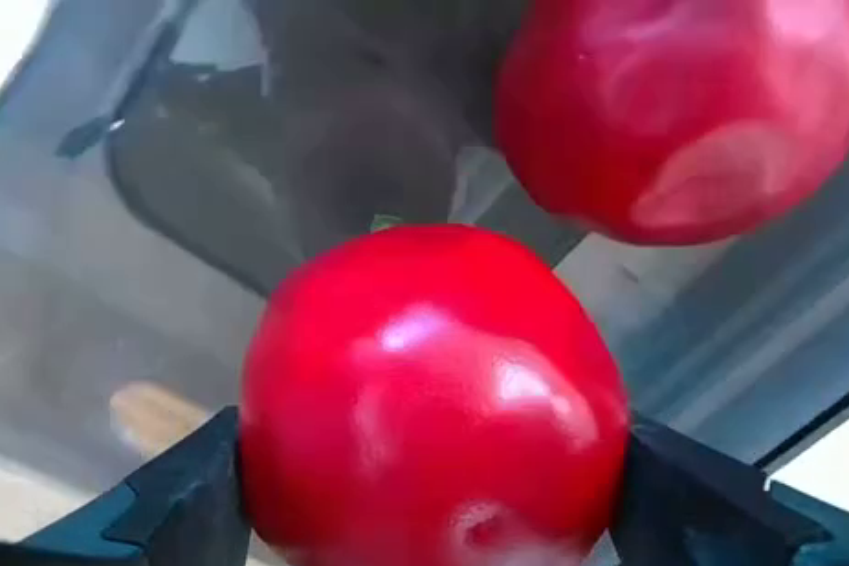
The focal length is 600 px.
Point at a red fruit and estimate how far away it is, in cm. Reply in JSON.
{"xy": [433, 446], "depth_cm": 8.1}
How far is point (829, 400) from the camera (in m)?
0.211
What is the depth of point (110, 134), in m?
0.148
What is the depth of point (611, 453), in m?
0.088
